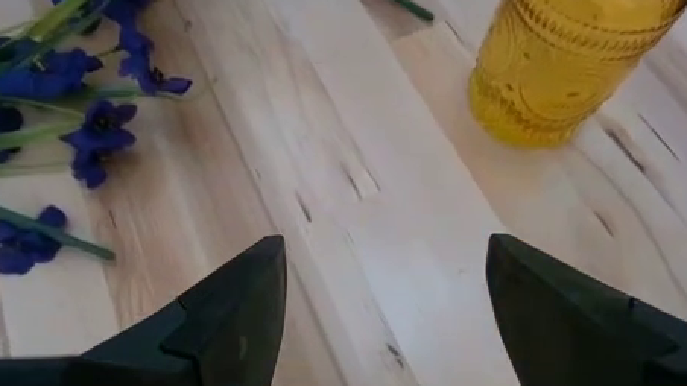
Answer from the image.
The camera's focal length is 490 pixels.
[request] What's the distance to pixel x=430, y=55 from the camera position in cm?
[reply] Around 27.1 cm
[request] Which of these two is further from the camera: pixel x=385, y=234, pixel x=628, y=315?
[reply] Pixel x=385, y=234
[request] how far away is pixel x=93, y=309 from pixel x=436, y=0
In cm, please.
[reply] Around 24.4 cm
